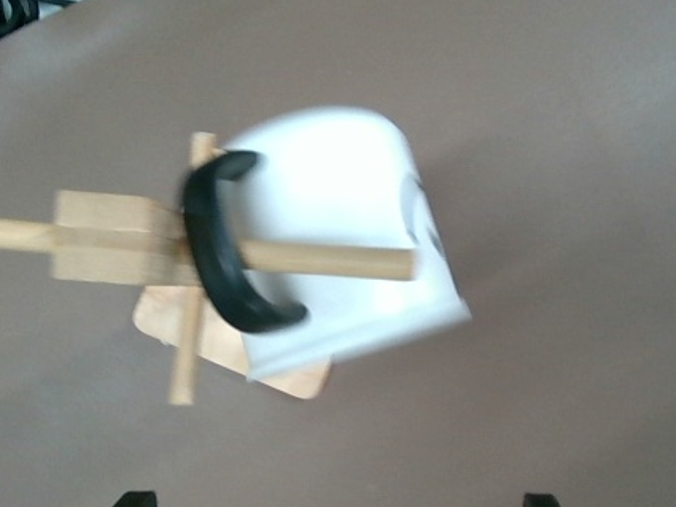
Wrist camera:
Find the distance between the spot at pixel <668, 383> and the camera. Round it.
Looks like 50 cm.
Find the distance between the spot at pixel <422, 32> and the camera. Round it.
Looks like 53 cm.
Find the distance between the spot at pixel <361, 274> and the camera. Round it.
Looks like 19 cm.
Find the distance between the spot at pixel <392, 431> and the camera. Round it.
Looks like 51 cm.
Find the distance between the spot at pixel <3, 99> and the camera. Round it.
Looks like 53 cm.
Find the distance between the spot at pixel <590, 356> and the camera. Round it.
Looks like 51 cm.
